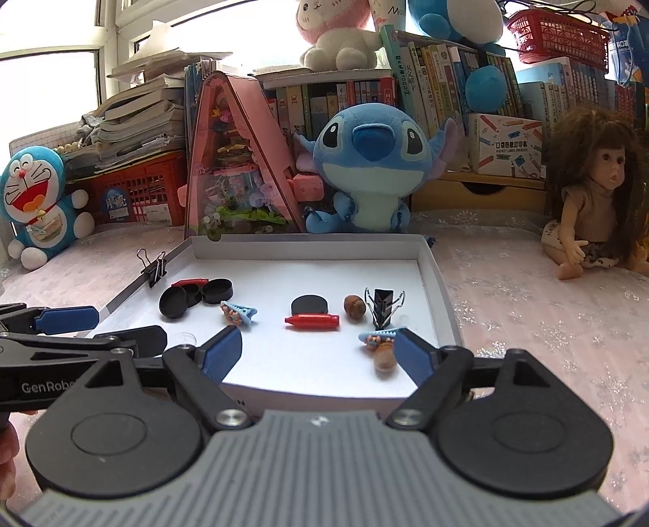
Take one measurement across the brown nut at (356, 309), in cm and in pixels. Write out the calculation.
Physical size ≈ 2.2 cm
Edges: (345, 298), (363, 316)
Size in pixels = sqrt((363 - 345)^2 + (316 - 298)^2) = 25 px
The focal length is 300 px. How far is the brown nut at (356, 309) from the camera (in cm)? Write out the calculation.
Depth = focal length * physical size / size in pixels = 300 * 2.2 / 25 = 26.4 cm
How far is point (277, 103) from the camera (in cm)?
45.0
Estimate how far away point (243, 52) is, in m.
0.553
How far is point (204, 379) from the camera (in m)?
0.070
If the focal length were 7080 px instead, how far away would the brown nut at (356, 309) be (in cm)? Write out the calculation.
Depth = focal length * physical size / size in pixels = 7080 * 2.2 / 25 = 623.0 cm
